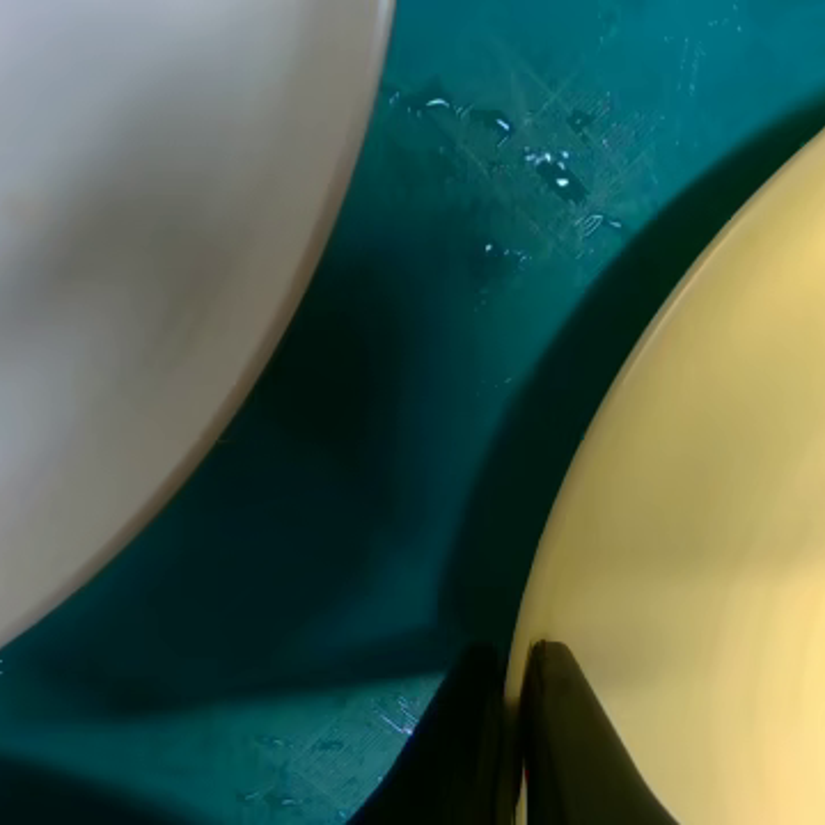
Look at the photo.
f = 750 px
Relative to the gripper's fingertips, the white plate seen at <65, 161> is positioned 4.8 centimetres left, 6.2 centimetres up and 1.4 centimetres forward.
